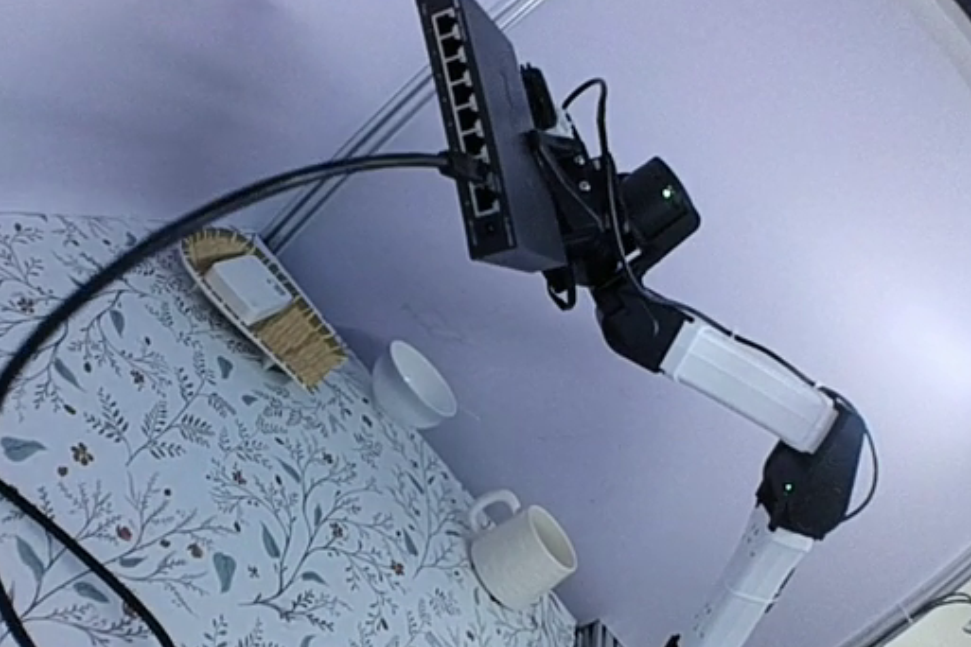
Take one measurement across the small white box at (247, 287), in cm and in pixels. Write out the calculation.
True span ≈ 7.5 cm
Edges: (225, 262), (273, 315)
Apparent span = √((273 − 225)² + (315 − 262)²) = 72 px
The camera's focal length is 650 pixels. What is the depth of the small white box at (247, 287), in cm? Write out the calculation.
Distance = focal length × true span / apparent span = 650 × 7.5 / 72 = 67.7 cm
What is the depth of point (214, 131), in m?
0.606
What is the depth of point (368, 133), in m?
0.839
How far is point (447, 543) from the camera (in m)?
0.699
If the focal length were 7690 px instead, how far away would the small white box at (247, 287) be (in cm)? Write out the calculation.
Distance = focal length × true span / apparent span = 7690 × 7.5 / 72 = 801.0 cm
